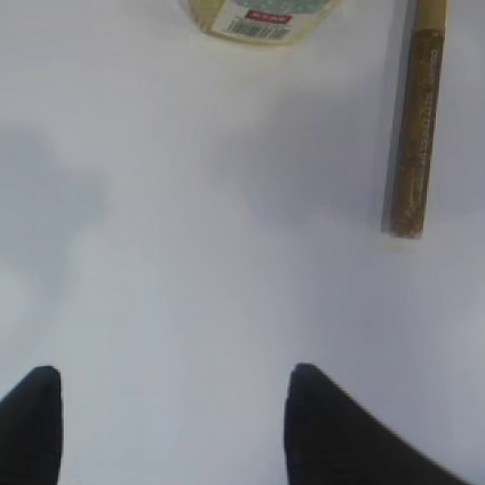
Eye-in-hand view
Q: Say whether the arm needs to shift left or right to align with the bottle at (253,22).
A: Pretty sure it's right.
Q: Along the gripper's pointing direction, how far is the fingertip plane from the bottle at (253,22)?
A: The bottle at (253,22) is 15.1 cm ahead.
